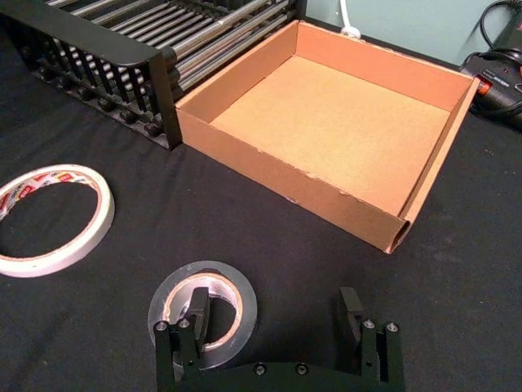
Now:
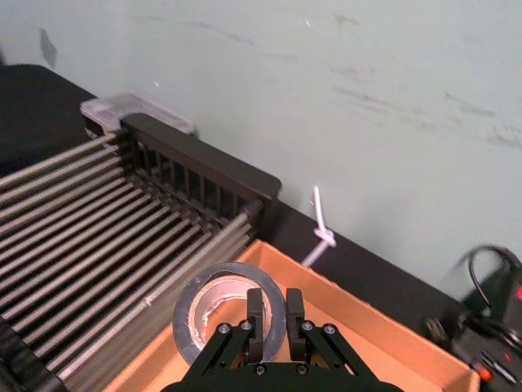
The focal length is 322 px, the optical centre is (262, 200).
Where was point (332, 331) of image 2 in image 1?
on the gripper
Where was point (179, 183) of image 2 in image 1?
out of view
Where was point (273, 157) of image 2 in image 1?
out of view
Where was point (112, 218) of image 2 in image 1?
[166, 26]
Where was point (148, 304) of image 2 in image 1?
[221, 24]
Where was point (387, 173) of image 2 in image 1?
out of view
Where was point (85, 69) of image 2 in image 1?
out of view
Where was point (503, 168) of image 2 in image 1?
out of view
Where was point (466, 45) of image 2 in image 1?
out of view
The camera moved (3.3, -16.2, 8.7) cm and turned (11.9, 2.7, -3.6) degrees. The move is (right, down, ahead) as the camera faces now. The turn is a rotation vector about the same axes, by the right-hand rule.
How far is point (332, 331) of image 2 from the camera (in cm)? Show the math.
In image 1: it moves with the camera, so can't triangulate
Depth ~ 15.2 cm
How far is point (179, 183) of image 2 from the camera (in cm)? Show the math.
In image 1: out of view, so can't triangulate
Depth ~ 38.6 cm
